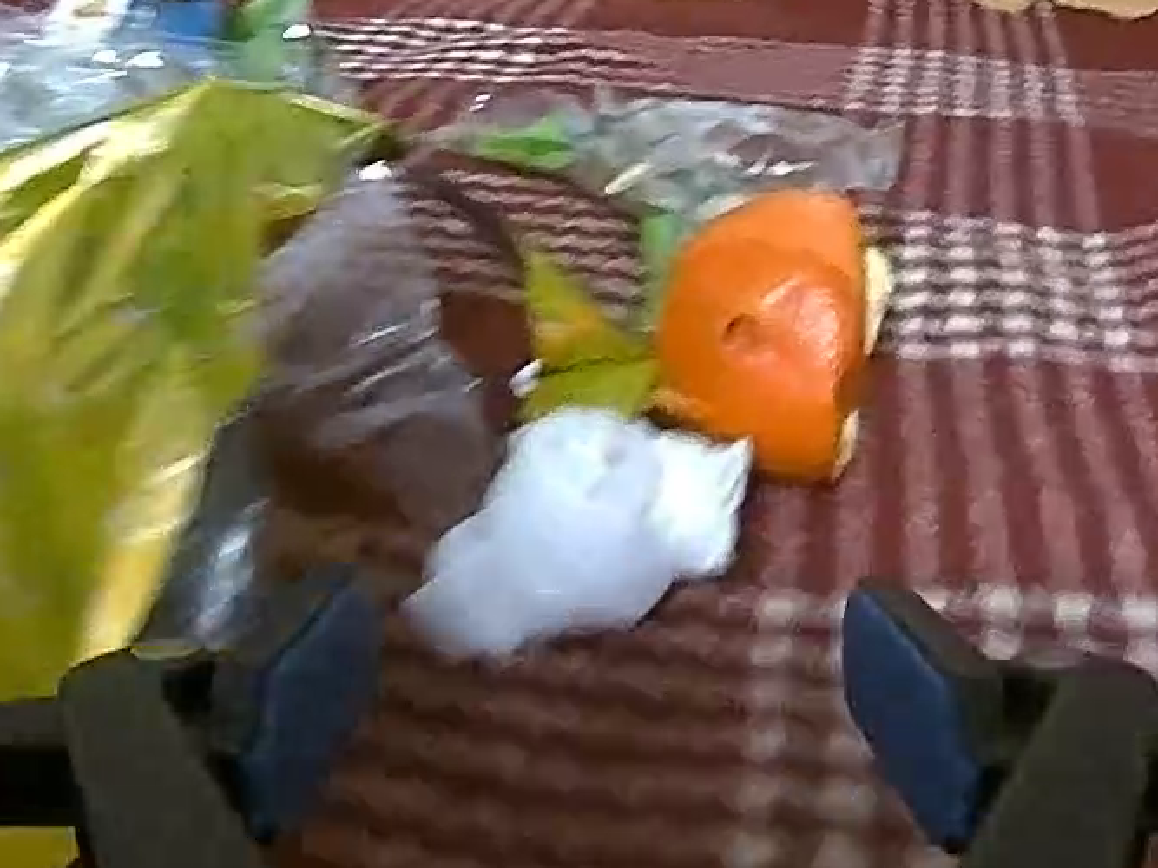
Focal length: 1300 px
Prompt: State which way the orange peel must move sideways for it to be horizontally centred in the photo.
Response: left

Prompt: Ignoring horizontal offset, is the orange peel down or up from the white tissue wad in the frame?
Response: up

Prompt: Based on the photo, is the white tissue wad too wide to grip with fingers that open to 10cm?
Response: No.

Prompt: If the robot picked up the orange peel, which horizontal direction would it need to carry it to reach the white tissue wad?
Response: left

